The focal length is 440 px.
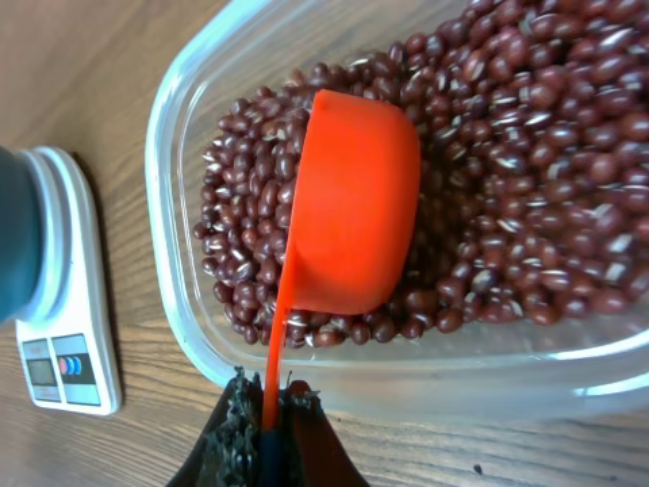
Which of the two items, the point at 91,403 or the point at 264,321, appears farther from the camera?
the point at 91,403

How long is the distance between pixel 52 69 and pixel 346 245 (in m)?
0.412

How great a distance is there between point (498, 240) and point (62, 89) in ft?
1.297

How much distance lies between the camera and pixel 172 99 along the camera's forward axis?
14.6 cm

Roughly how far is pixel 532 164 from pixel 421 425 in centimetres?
10.8

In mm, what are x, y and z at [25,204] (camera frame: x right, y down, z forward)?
(-210, -27, 287)

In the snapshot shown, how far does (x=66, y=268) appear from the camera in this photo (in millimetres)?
307

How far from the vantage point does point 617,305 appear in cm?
10.1

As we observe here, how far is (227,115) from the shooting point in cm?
15.2

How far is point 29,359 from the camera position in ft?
1.228

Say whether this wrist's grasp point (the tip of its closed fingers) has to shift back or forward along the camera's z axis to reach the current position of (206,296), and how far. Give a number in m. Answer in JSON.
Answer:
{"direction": "forward", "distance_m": 0.059}

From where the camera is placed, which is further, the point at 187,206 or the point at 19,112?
the point at 19,112

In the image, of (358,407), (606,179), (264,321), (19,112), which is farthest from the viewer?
(19,112)

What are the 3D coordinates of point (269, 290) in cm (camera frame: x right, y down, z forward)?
(-1.8, 1.5, 14.0)

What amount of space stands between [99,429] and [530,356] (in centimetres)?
33.1

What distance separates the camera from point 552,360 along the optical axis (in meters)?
0.148

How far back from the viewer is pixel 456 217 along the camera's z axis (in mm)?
133

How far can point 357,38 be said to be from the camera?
18.9 cm

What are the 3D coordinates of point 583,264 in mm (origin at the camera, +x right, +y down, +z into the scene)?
(60, 5, 108)

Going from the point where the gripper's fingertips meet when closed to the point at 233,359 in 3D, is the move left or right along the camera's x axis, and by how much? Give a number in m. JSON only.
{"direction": "left", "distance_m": 0.020}

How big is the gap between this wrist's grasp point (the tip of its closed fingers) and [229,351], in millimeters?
52

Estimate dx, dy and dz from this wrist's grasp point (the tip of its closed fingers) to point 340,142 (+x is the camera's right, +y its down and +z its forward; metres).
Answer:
(0.013, -0.059, 0.012)

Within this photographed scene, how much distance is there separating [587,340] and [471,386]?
4.2 centimetres

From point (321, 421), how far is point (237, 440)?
0.049ft

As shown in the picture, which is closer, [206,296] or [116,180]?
[206,296]

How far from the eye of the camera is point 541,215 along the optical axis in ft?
0.389

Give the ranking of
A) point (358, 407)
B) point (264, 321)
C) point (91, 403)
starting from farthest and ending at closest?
point (91, 403) → point (358, 407) → point (264, 321)
